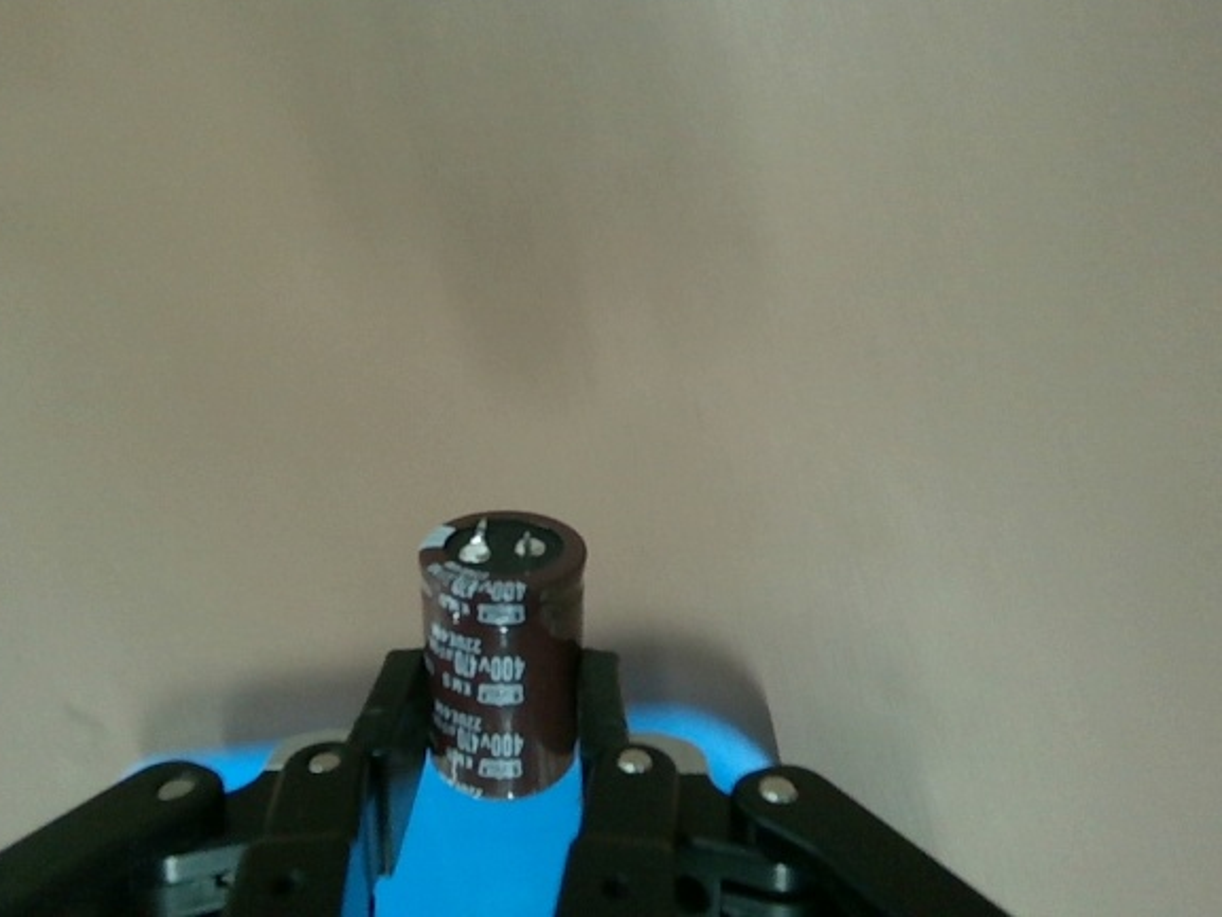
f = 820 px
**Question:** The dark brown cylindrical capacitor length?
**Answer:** 5.2 cm

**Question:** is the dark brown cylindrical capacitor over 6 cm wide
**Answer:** no

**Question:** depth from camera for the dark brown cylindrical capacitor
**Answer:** 13.8 cm

